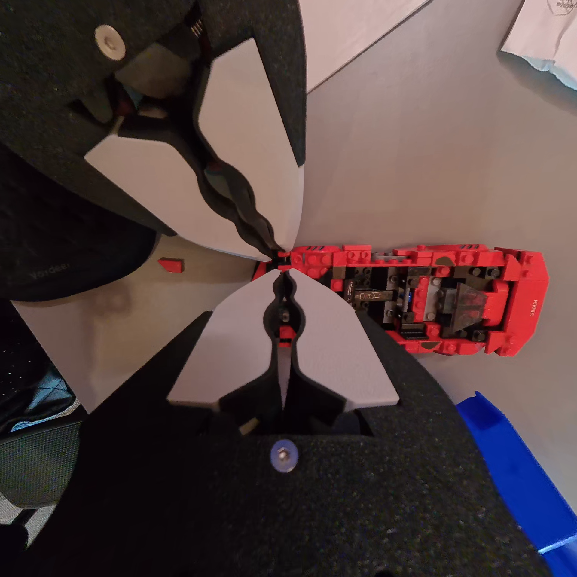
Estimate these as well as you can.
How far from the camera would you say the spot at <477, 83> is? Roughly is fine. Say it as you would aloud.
fourteen centimetres
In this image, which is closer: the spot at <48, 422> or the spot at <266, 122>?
the spot at <266, 122>
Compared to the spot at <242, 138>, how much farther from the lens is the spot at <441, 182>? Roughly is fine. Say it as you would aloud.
seven centimetres
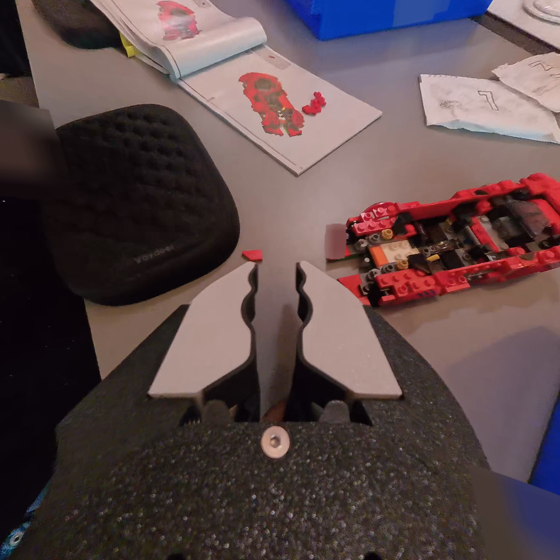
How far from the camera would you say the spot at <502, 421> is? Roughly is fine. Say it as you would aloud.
thirteen centimetres
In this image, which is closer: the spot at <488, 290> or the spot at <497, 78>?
the spot at <488, 290>
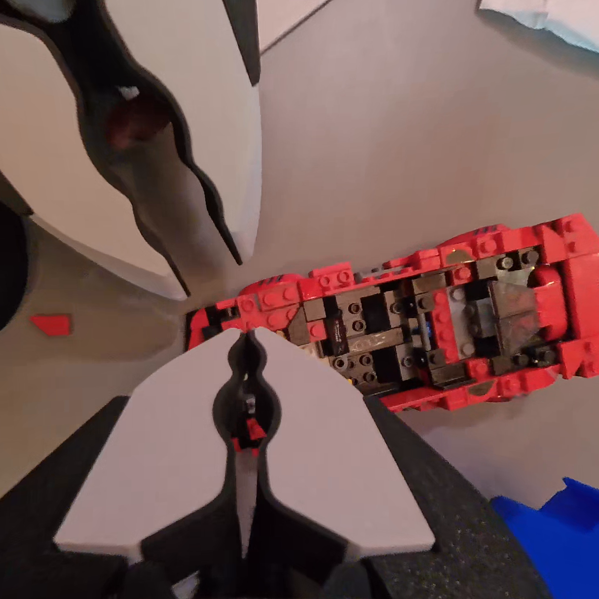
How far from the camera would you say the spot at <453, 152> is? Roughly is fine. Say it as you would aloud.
twenty centimetres
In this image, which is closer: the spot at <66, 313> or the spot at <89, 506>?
the spot at <89, 506>
